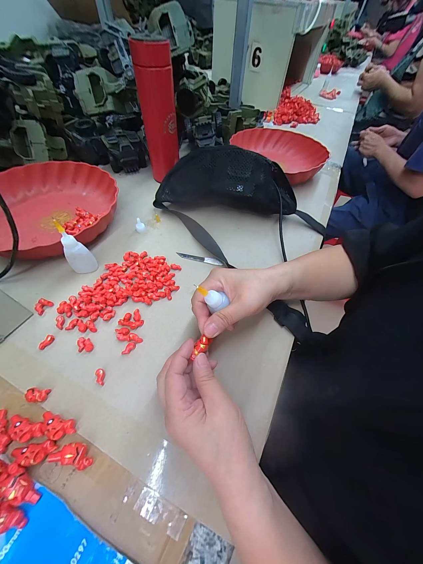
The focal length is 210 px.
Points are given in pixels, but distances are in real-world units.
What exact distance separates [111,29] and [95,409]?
0.690 meters

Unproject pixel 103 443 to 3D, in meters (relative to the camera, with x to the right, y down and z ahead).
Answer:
(-0.110, 0.164, 0.212)

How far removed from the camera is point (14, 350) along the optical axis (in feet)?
0.849

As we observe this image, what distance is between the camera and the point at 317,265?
29.1cm

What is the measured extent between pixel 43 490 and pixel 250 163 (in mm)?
481

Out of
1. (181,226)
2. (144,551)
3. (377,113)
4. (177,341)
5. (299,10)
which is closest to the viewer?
(144,551)

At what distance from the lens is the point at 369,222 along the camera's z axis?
0.767 m

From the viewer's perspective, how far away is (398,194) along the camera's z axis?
73.3cm

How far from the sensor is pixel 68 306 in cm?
28.7

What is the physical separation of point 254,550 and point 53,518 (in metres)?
0.169

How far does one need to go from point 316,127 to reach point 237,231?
775 mm

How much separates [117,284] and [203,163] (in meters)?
0.256

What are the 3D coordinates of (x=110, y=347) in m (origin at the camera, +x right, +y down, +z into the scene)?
(-0.129, 0.084, 0.268)

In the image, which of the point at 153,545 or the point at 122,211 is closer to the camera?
the point at 153,545

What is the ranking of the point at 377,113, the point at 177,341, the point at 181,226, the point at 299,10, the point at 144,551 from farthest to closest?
1. the point at 377,113
2. the point at 299,10
3. the point at 181,226
4. the point at 177,341
5. the point at 144,551

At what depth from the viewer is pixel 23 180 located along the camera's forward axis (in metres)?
0.417

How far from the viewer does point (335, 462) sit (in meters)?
0.189

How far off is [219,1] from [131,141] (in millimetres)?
786

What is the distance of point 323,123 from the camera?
33.45 inches

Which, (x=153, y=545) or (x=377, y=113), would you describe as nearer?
(x=153, y=545)

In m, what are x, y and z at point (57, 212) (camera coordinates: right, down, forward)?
(-0.301, -0.136, 0.408)

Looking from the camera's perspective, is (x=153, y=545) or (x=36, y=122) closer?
(x=153, y=545)

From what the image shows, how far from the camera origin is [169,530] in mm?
182
